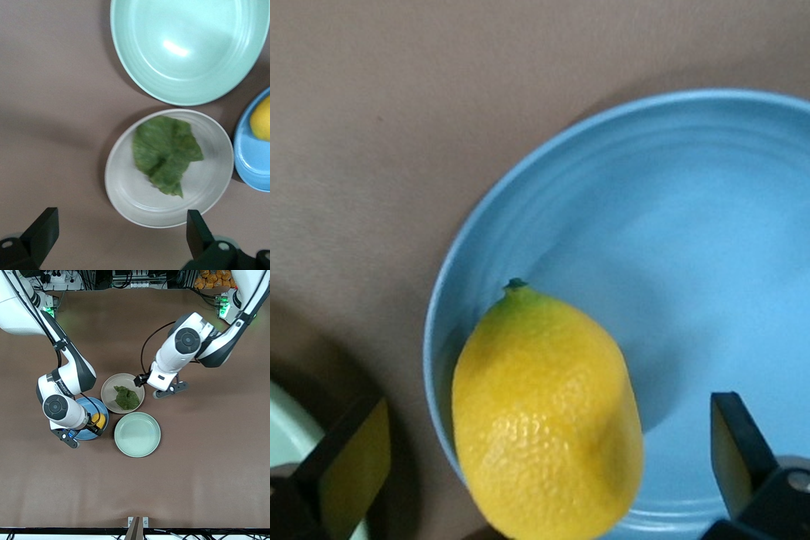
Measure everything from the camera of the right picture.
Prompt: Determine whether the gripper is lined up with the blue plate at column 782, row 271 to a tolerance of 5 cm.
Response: no

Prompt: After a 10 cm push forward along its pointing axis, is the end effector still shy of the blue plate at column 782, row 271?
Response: no

